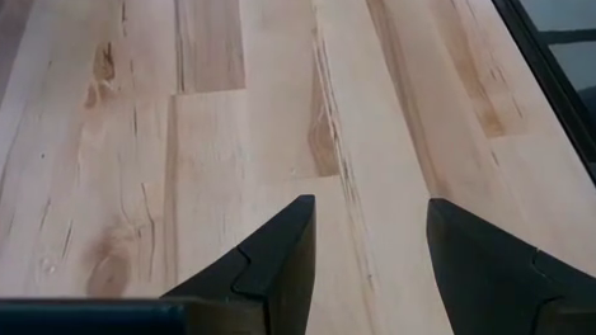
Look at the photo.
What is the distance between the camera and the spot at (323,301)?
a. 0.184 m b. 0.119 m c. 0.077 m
a.
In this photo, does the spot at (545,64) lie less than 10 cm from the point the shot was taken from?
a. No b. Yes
a.
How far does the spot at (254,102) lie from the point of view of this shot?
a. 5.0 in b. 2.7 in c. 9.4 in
c.
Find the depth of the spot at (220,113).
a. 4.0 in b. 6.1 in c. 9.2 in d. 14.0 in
c.
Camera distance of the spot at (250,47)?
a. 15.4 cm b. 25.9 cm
b.
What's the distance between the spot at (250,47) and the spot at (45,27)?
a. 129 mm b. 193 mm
a.
